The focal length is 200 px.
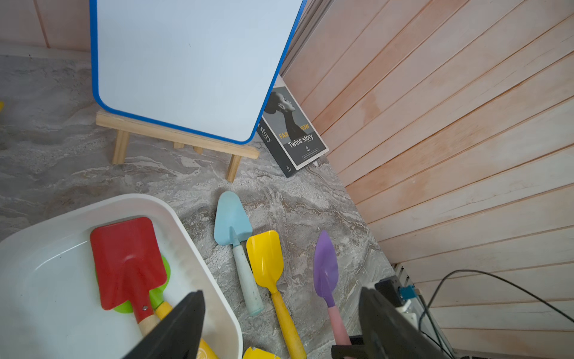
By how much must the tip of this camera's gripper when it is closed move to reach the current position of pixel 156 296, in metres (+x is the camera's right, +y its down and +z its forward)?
(-0.162, 0.085, 0.164)

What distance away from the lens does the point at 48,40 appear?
327 mm

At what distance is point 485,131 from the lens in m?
0.448

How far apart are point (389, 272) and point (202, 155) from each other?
0.593 meters

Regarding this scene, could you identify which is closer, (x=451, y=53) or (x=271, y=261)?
(x=271, y=261)

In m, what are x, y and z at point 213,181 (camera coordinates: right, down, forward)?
(-0.131, -0.003, 0.384)

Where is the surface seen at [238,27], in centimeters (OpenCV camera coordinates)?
(-5.2, -17.8, 24.5)

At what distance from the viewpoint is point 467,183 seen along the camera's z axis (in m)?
0.492

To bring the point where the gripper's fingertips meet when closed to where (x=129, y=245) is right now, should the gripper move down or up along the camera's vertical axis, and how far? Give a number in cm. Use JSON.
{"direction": "down", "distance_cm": 2.3}

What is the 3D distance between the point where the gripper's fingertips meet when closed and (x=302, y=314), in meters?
0.340

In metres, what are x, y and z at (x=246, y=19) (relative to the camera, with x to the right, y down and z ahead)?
(-0.042, -0.186, 0.243)

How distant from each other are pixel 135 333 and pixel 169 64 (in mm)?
307

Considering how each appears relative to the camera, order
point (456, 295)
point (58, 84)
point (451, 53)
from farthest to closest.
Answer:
point (456, 295) > point (451, 53) > point (58, 84)

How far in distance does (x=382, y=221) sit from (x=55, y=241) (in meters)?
0.717

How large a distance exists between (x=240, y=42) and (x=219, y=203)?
0.231 meters

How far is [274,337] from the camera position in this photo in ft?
1.104

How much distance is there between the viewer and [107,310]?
0.229m

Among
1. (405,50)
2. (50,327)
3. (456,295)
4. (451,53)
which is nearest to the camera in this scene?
(50,327)

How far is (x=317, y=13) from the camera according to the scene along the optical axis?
21.89 inches

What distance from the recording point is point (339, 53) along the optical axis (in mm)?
580

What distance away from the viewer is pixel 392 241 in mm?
644

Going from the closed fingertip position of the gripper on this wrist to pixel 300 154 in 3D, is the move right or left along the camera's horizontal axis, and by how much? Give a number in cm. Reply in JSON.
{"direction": "right", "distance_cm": 4.7}

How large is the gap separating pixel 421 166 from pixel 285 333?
50.6 centimetres

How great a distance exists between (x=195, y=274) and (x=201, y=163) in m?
0.191

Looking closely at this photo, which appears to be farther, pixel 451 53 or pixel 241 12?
pixel 451 53

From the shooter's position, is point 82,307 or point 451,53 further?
point 451,53

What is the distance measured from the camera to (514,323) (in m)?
0.511
